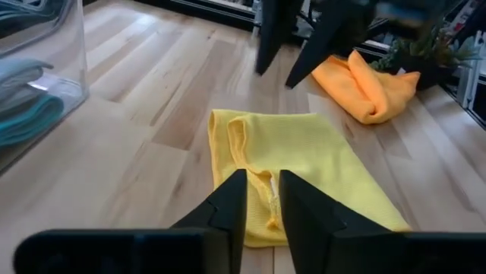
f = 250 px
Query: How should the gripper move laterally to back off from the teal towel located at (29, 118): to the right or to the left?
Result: Right
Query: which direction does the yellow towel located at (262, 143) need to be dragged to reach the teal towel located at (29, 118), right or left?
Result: Left
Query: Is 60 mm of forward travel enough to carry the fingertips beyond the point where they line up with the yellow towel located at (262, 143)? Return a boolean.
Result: False
